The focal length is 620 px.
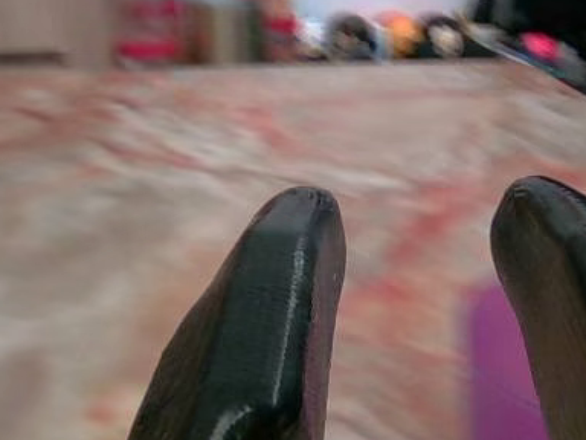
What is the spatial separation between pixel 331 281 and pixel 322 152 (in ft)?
1.476

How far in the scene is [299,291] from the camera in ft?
0.228

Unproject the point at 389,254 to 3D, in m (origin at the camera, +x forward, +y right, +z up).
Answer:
(0.382, 0.061, -0.021)

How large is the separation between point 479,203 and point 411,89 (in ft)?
1.184

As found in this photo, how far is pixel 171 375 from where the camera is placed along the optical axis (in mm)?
66

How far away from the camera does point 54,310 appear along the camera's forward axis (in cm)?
35.5

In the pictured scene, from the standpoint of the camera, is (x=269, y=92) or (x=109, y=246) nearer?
(x=109, y=246)

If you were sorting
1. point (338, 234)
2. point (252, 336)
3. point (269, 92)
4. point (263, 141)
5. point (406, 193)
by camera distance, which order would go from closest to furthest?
point (252, 336) → point (338, 234) → point (406, 193) → point (263, 141) → point (269, 92)

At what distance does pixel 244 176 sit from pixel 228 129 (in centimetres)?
11.5

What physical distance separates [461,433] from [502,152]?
0.323 m

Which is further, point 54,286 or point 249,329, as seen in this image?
point 54,286

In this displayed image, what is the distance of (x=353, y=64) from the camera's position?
86.1 cm

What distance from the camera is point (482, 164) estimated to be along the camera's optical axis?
19.65 inches

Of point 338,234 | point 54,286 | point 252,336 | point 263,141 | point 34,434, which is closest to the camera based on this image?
point 252,336

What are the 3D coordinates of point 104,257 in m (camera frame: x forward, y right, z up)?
(0.399, -0.113, -0.022)

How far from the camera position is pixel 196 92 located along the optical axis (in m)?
0.753

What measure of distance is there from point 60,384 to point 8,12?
0.735 metres

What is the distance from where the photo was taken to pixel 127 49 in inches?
43.84

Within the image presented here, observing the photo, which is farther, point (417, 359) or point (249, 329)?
point (417, 359)

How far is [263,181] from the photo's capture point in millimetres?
481

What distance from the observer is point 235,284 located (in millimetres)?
71

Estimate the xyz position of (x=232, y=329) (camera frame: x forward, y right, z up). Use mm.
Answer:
(65, -6, -11)

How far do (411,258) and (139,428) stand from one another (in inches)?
12.76
